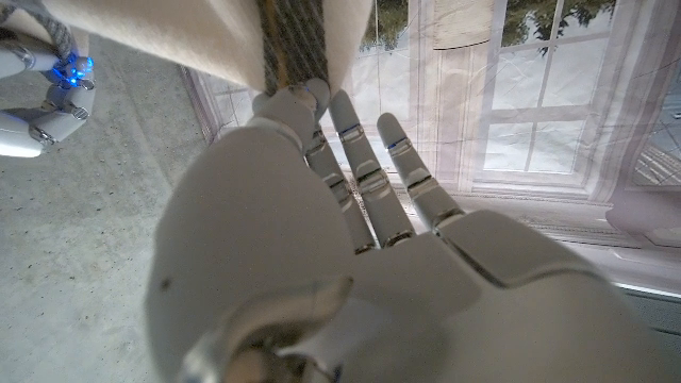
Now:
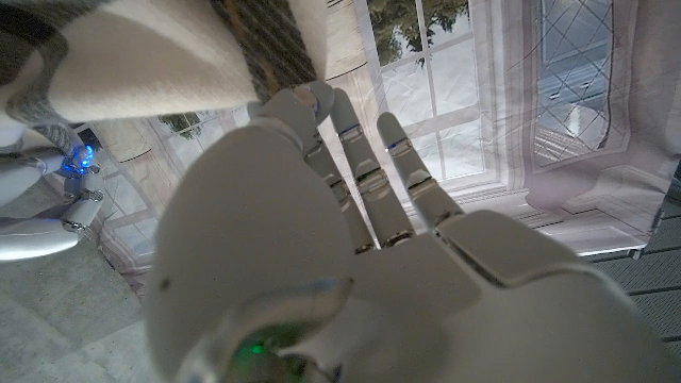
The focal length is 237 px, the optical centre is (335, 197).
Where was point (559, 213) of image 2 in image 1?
[639, 239]
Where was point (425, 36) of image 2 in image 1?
[556, 26]
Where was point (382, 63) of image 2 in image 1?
[503, 44]
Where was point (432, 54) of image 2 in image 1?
[558, 46]
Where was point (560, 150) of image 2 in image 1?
[665, 174]
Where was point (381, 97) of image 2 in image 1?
[491, 76]
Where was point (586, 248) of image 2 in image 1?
[657, 286]
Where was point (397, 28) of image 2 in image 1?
[531, 13]
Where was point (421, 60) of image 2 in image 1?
[545, 49]
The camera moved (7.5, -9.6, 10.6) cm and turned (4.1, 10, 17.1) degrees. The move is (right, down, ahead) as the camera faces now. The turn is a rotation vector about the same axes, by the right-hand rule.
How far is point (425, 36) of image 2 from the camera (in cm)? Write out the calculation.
In image 1: (556, 26)
Lens distortion: small, but non-square pixels can throw off triangulation
Estimated depth ≈ 43.9 cm
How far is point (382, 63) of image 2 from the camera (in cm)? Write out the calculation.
In image 1: (503, 44)
Lens distortion: small, but non-square pixels can throw off triangulation
Estimated depth ≈ 46.5 cm
